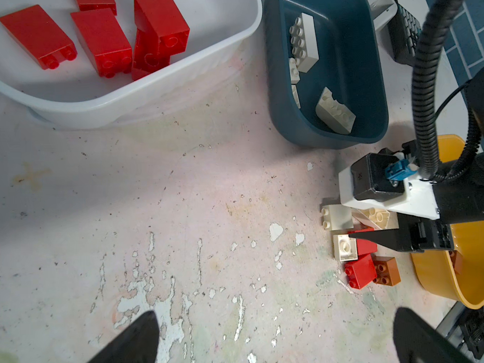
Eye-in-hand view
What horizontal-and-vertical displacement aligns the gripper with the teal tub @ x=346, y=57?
Right by 12.2 cm; up by 7.8 cm.

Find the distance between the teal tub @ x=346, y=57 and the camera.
39.8 cm.

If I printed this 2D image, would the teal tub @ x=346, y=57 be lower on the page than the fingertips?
No.

